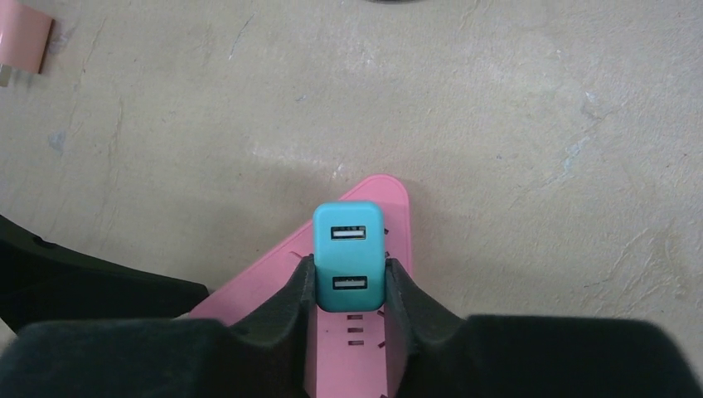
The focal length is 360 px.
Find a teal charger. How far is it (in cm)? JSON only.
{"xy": [347, 221], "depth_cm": 12.8}
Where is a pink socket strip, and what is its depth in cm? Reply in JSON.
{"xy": [350, 366], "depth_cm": 17.1}
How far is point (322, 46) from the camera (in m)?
0.210
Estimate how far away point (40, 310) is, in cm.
15.4
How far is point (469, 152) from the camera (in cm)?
19.3
